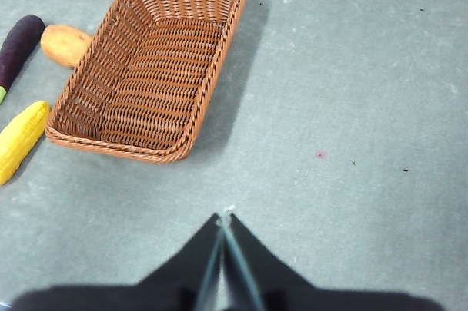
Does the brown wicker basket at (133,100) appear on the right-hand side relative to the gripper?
no
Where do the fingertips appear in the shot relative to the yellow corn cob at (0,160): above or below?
below
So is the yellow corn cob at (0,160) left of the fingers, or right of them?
left
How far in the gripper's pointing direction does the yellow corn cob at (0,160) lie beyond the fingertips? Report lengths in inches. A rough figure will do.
11
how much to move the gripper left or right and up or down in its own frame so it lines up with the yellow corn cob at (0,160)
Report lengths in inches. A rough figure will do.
left by 11, down by 4
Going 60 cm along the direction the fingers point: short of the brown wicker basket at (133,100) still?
no
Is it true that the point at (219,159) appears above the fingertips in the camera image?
yes
